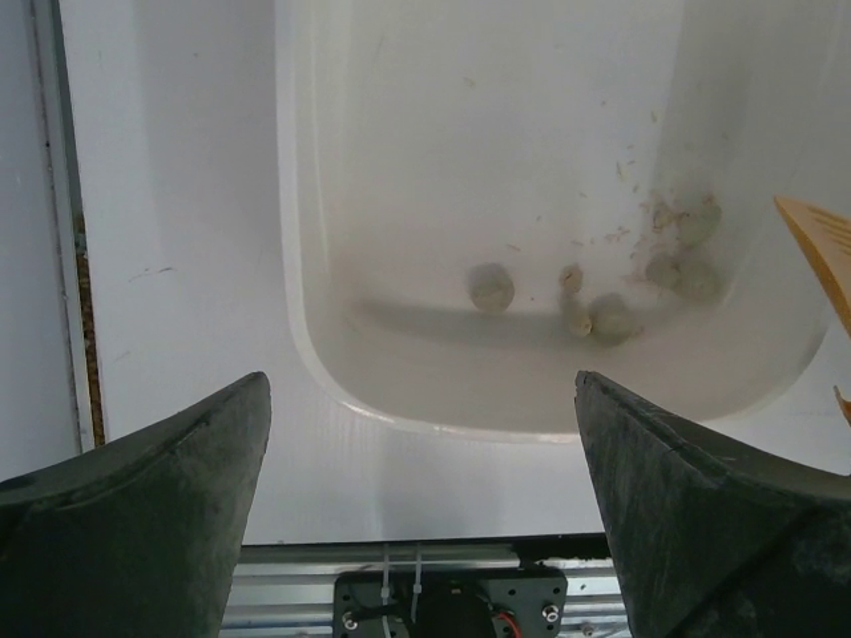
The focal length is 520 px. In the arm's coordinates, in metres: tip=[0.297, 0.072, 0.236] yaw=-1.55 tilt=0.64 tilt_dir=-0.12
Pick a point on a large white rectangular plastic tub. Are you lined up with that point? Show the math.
Large white rectangular plastic tub: at (439, 423)
Going straight down, the gripper lands at: (393, 270)
Offset right in the picture ≈ 0.021 m
Offset up in the picture ≈ -0.077 m
Picture right, in the arm's axes = (cos(yaw), sin(yaw)) = (cos(-1.55), sin(-1.55)) = (0.021, -1.000)
Picture up, in the arm's axes = (-sin(yaw), cos(yaw)) = (1.000, 0.021)
Move = offset right × picture right + offset up × picture up = 0.021 × (0.021, -1.000) + (-0.077) × (1.000, 0.021) = (-0.077, -0.023) m
Target = tip + move = (0.297, 0.072) + (-0.077, -0.023) = (0.220, 0.049) m
Length of the move = √((-0.077)² + (-0.023)²) = 0.080 m
Lined up (within 0.02 m)? 0.080 ≥ 0.02, so no
